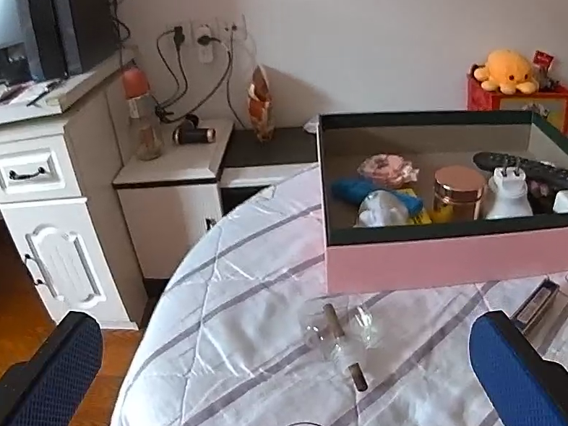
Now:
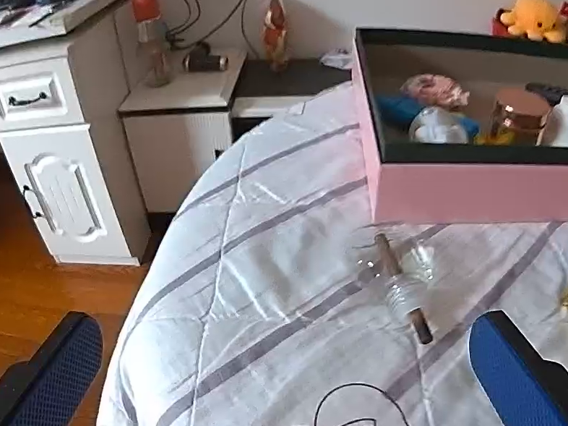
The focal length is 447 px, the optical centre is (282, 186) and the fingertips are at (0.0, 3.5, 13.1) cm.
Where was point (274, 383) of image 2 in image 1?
[240, 424]
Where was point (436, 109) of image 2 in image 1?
[380, 193]
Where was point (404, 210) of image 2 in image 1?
[352, 282]
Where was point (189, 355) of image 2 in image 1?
[175, 403]
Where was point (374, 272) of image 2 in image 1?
[320, 337]
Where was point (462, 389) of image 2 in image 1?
out of view
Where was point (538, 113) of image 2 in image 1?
[473, 188]
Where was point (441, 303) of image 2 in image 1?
[378, 358]
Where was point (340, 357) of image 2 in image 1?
[292, 403]
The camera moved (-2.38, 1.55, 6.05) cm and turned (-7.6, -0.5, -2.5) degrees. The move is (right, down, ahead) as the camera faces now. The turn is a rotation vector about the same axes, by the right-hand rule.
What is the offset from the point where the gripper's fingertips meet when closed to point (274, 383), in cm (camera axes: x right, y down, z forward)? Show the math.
Match in image 1: (240, 424)
Lens distortion: too large to triangulate
Depth ≈ 18.8 cm
Right of the camera ≈ -0.3 cm
Down from the camera ≈ 8.9 cm
Offset = (right, down, depth) − fingertips = (-0.3, 8.9, 18.8) − (0.0, 3.5, 13.1) = (-0.3, 5.4, 5.7) cm
If I closed now, would that point be between the fingertips? no
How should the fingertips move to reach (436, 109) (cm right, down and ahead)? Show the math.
Match in image 1: (380, 193)
Lens distortion: too large to triangulate
Depth ≈ 29.4 cm
Right of the camera ≈ 10.7 cm
Down from the camera ≈ -5.4 cm
Offset = (right, down, depth) − fingertips = (10.7, -5.4, 29.4) − (0.0, 3.5, 13.1) = (10.7, -8.9, 16.3) cm
If I closed now, would that point be between the fingertips? no
